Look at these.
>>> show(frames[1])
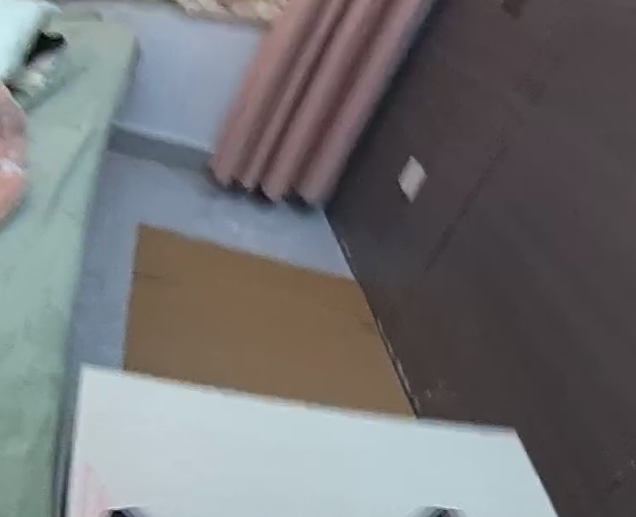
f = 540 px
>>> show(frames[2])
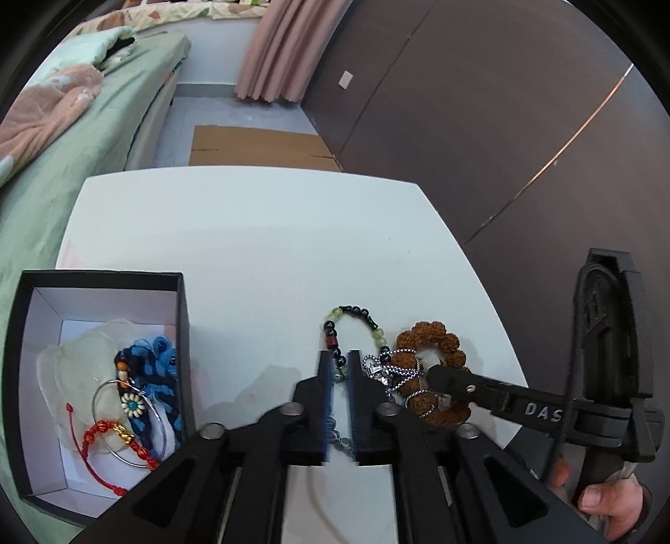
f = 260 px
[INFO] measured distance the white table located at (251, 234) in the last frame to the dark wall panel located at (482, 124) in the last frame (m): 0.7
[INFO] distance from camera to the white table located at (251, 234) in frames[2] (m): 0.2
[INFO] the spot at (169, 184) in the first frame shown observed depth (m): 1.7
